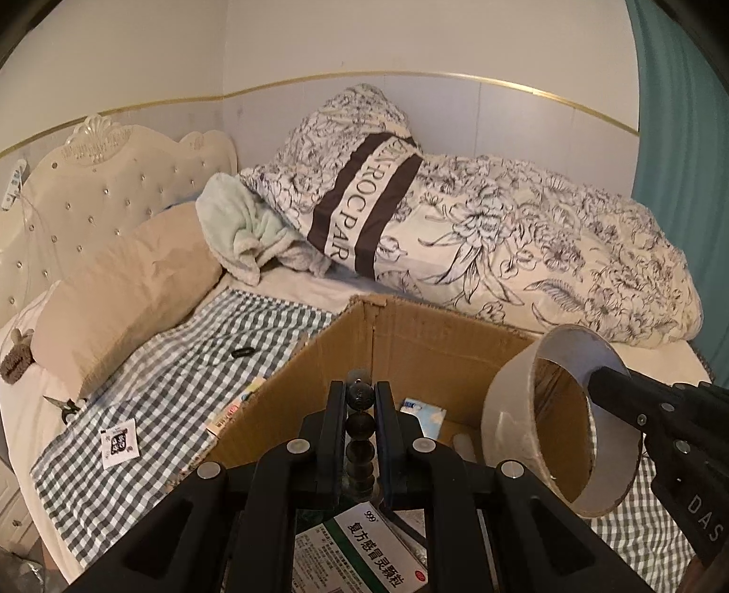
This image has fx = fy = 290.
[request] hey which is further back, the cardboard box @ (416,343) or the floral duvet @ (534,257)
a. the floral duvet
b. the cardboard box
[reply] a
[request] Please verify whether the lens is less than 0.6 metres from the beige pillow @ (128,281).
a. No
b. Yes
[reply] b
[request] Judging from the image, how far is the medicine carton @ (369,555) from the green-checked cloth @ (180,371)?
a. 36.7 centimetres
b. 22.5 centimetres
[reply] a
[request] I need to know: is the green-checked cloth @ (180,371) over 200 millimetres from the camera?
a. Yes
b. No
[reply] a
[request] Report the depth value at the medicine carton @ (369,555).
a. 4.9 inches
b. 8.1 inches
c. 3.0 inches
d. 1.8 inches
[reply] a
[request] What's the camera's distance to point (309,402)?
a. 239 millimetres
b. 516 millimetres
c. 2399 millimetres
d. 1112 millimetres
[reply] a
